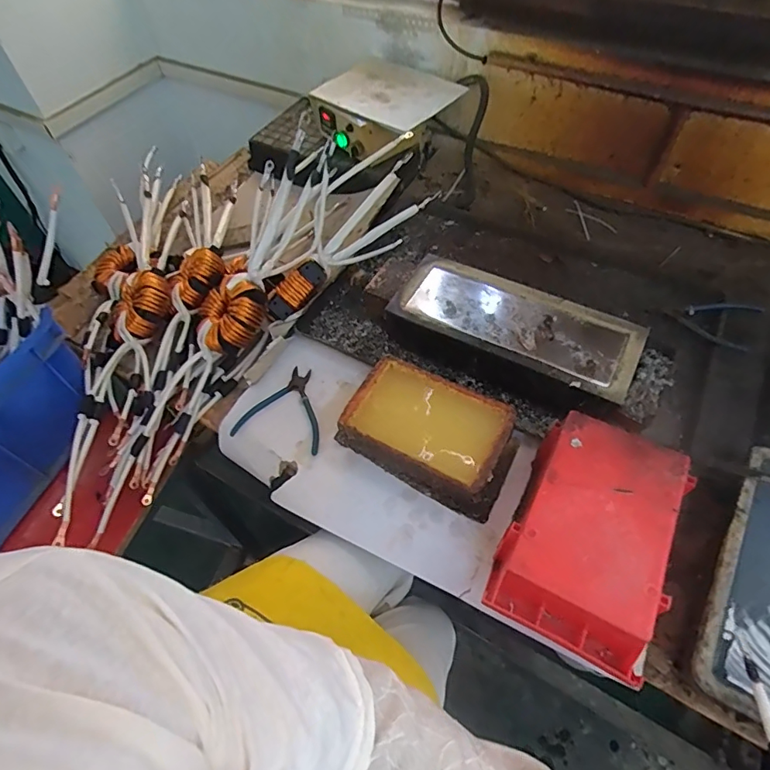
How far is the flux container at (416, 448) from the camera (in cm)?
63.9
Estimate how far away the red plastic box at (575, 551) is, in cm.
51.0
